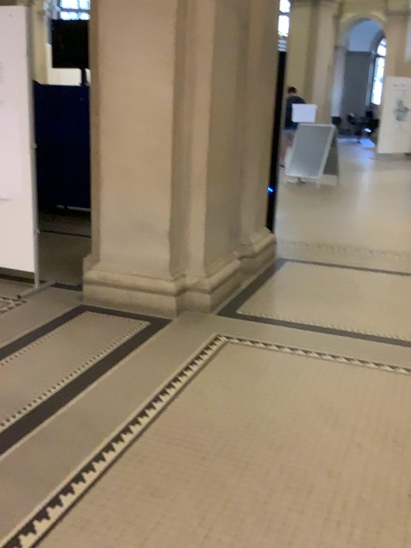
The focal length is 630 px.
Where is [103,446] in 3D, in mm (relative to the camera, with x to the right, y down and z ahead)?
(-425, 716, 2607)

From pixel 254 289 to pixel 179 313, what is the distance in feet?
2.60

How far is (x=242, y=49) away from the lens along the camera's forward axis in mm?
4356

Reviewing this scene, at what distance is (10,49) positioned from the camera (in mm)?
4216

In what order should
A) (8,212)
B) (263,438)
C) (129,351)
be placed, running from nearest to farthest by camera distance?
(263,438)
(129,351)
(8,212)

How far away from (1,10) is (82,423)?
2922 mm

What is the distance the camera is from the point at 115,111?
4065mm

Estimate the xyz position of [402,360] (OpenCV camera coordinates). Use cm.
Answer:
(113, 50, 369)

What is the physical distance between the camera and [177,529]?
2.15m

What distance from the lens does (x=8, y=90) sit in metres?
4.29

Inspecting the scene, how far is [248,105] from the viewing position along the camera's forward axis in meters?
4.57

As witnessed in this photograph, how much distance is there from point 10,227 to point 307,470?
296cm

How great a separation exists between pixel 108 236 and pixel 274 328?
4.18 feet

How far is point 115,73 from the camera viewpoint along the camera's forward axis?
4.01 meters

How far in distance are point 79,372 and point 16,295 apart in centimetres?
140

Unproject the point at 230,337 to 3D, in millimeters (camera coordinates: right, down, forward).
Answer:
(154, 389, 3912)

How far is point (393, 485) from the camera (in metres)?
2.47

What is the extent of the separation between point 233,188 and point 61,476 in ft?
8.94

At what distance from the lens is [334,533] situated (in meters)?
2.18

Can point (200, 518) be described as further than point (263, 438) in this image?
No

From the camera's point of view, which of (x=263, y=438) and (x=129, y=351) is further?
(x=129, y=351)

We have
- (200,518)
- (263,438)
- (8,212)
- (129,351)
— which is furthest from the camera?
(8,212)
